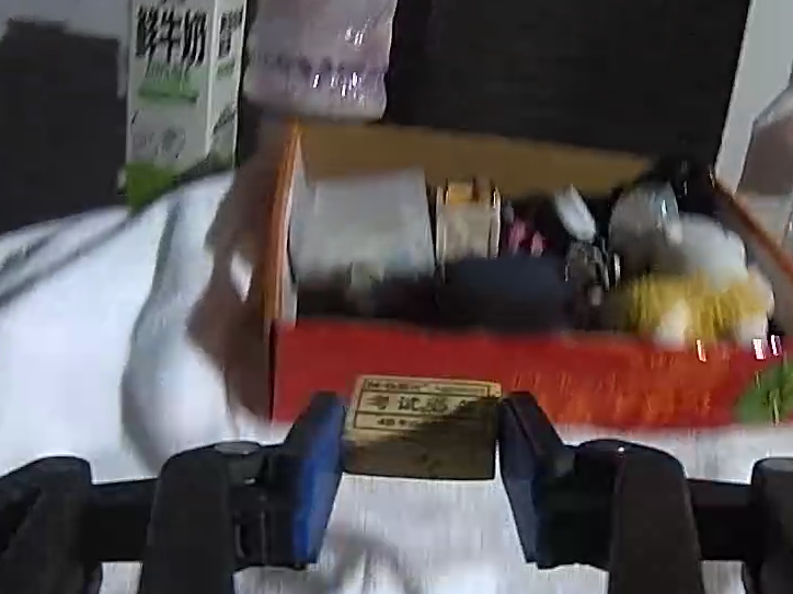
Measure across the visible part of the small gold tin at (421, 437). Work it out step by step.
Real size ≈ 1.8 cm
Opposite edges: (419, 479), (424, 379)
Size in the image = √((424 − 419)² + (479 − 379)²) = 100 px
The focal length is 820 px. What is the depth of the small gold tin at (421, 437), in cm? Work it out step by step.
Distance from the camera = focal length × real size ÷ size in the image = 820 × 1.8 ÷ 100 = 14.8 cm
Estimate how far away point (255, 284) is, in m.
0.472
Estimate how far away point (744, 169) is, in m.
0.768
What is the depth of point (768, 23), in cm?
70.9
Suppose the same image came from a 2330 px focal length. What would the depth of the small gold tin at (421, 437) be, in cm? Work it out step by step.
Distance from the camera = focal length × real size ÷ size in the image = 2330 × 1.8 ÷ 100 = 41.9 cm
